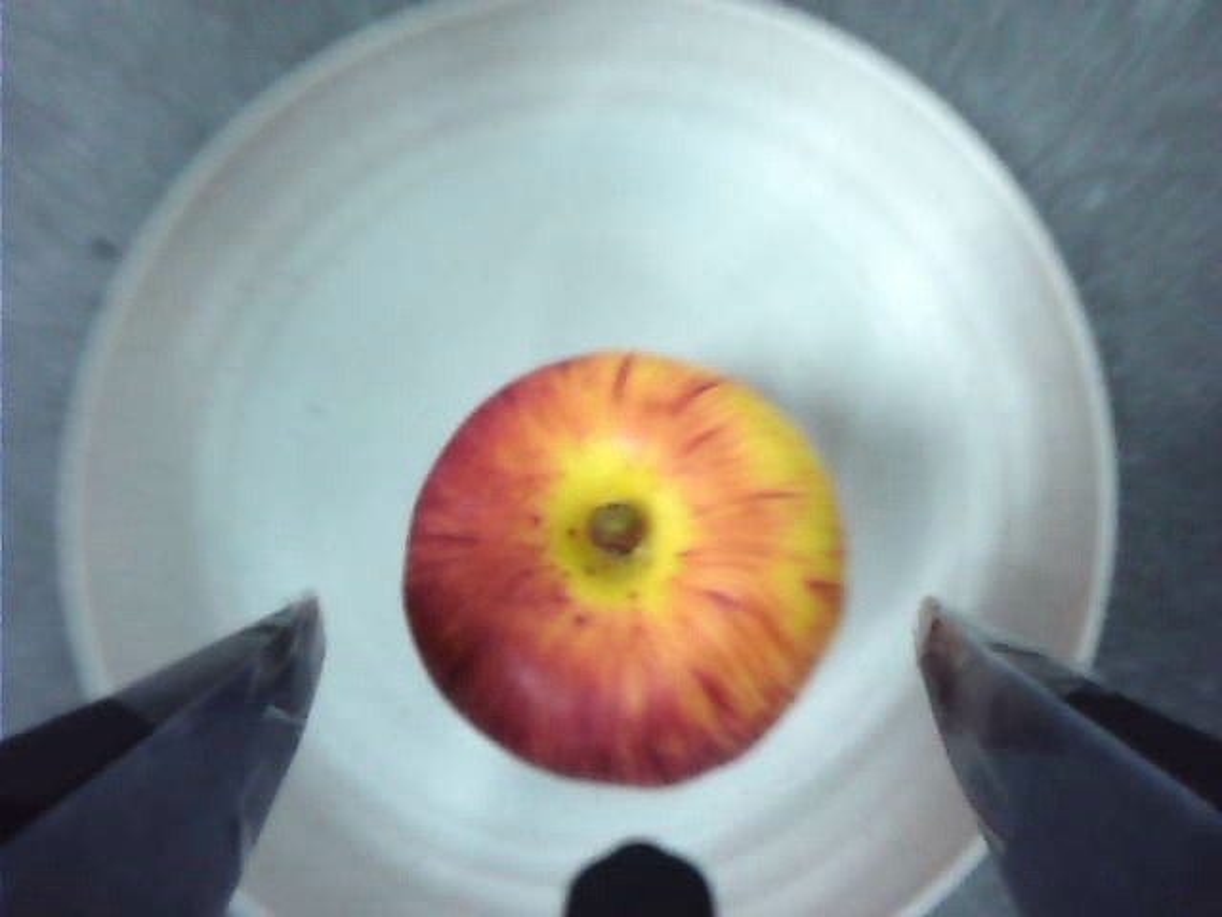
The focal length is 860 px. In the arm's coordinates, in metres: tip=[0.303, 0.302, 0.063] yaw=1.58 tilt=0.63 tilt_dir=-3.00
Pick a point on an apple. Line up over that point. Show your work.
Apple: at (621, 562)
Going straight down, the gripper lands at: (625, 622)
Offset right in the picture ≈ 0.000 m
Offset up in the picture ≈ 0.007 m
Picture right, in the arm's axes = (cos(yaw), sin(yaw)) = (cos(1.58), sin(1.58)) = (-0.009, 1.000)
Picture up, in the arm's axes = (-sin(yaw), cos(yaw)) = (-1.000, -0.009)
Move = offset right × picture right + offset up × picture up = 0.000 × (-0.009, 1.000) + 0.007 × (-1.000, -0.009) = (-0.007, 0.000) m
Goal = tip + move = (0.303, 0.302) + (-0.007, 0.000) = (0.296, 0.302) m
Length of the move = √((-0.007)² + 0.000²) = 0.007 m
Lined up before the move (within 0.02 m)? 0.007 < 0.02, so yes
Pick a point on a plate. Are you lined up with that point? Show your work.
Plate: at (575, 191)
Going straight down, the gripper lands at: (625, 622)
Offset right in the picture ≈ -0.017 m
Offset up in the picture ≈ 0.102 m
Picture right, in the arm's axes = (cos(yaw), sin(yaw)) = (cos(1.58), sin(1.58)) = (-0.009, 1.000)
Picture up, in the arm's axes = (-sin(yaw), cos(yaw)) = (-1.000, -0.009)
Move = offset right × picture right + offset up × picture up = -0.017 × (-0.009, 1.000) + 0.102 × (-1.000, -0.009) = (-0.102, -0.018) m
Goal = tip + move = (0.303, 0.302) + (-0.102, -0.018) = (0.201, 0.284) m
Length of the move = √((-0.102)² + (-0.018)²) = 0.104 m
Lined up (within 0.02 m)? 0.104 ≥ 0.02, so no
